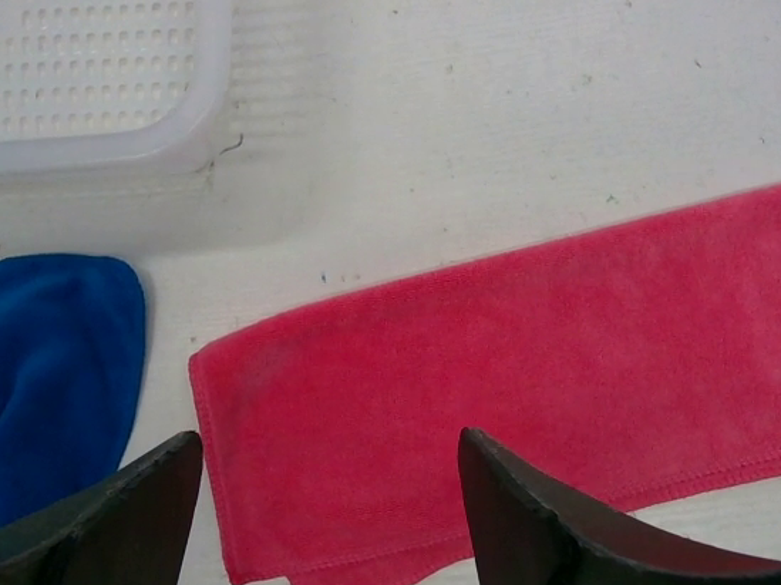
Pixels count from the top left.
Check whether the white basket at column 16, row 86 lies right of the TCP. Nope.
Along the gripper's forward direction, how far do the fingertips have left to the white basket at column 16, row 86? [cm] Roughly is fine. 24 centimeters.
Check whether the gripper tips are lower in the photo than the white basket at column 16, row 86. Yep.
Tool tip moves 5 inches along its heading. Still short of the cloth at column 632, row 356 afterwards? Nope.
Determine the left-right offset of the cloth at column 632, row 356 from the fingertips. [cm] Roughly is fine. Right by 15 centimeters.
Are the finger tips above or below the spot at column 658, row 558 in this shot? Above.
